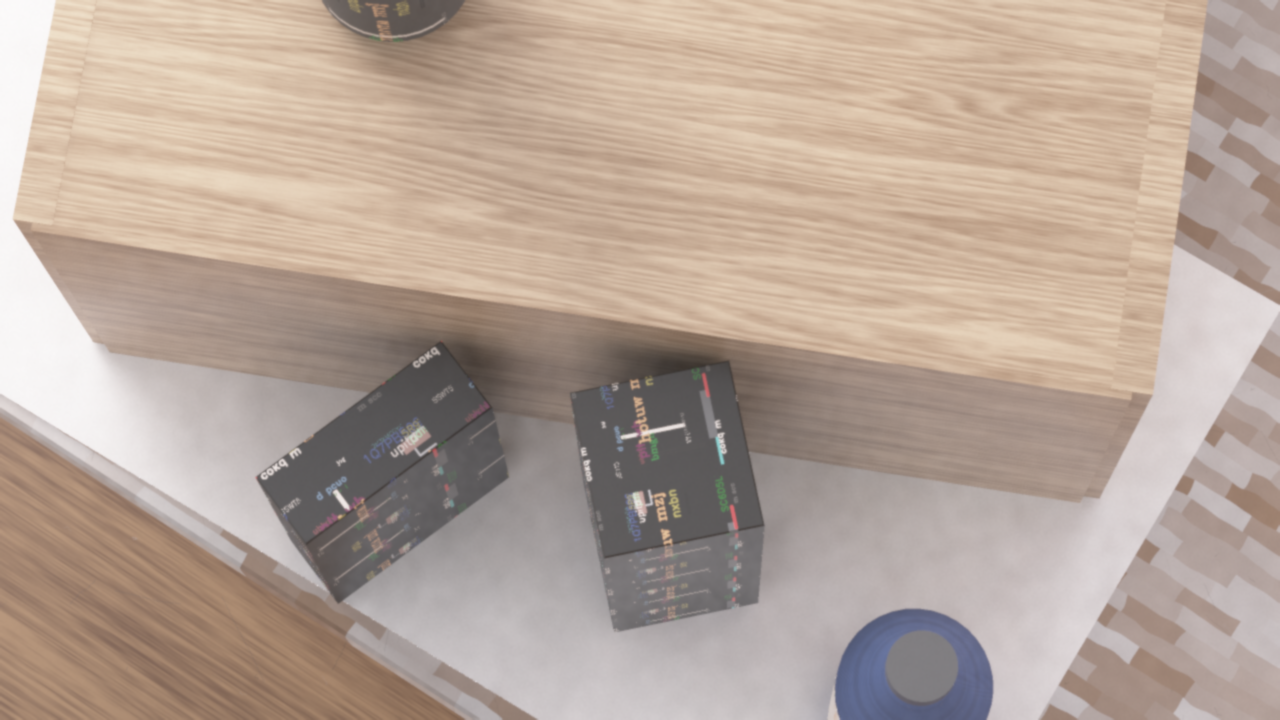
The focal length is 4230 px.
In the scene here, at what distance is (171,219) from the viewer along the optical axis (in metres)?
1.767

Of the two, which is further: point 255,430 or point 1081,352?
point 255,430

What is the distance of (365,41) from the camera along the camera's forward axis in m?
1.782

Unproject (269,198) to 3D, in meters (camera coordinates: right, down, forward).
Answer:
(-0.155, -0.068, 1.768)

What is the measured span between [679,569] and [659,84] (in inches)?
8.41

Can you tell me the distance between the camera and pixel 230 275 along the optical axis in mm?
1790

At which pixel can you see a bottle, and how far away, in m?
[913,671], 1.758 m

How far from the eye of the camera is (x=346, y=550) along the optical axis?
6.167 feet

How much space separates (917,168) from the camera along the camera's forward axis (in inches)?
69.56

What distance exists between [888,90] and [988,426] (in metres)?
0.165

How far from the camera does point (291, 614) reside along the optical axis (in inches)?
106.88

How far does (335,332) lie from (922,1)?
303mm

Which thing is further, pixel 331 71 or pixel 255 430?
pixel 255 430

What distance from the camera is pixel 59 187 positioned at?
1770mm

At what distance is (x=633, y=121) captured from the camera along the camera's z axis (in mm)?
1773

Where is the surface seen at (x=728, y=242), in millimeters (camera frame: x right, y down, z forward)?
(37, -49, 1761)

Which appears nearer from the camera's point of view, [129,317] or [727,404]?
[727,404]

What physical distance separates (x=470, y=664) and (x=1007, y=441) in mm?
282
